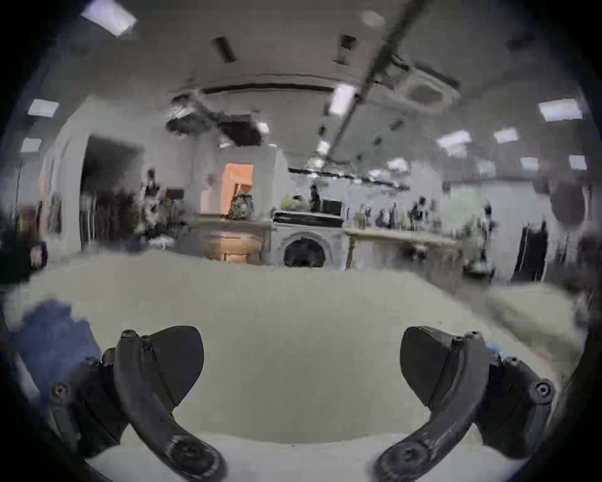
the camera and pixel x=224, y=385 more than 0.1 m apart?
Yep

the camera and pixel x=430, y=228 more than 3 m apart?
Yep

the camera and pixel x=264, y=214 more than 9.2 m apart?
Nope

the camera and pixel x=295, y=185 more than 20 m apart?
Nope

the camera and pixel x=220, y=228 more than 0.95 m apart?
Yep

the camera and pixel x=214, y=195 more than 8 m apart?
Nope

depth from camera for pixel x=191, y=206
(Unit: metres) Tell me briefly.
Maybe 5.27 m.

